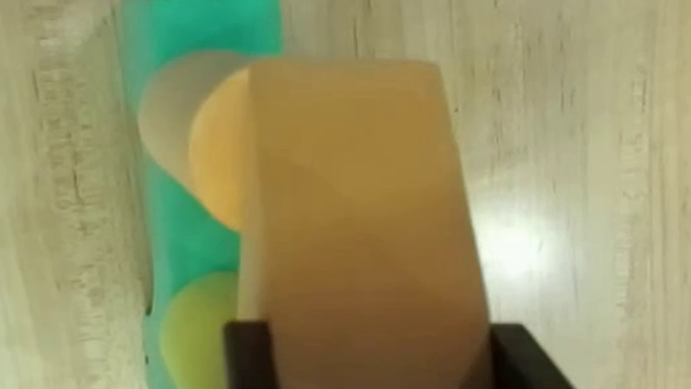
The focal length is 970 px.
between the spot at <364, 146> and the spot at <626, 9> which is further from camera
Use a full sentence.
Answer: Checking the spot at <364, 146> against the spot at <626, 9>, the farther from the camera turns out to be the spot at <626, 9>.
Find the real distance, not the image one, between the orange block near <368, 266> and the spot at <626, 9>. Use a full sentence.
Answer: Measured in 3D, the distance from the orange block near <368, 266> to the spot at <626, 9> is 26.9 centimetres.
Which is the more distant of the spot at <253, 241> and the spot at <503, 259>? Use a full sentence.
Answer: Looking at the spot at <253, 241> and the spot at <503, 259>, the one further back is the spot at <503, 259>.
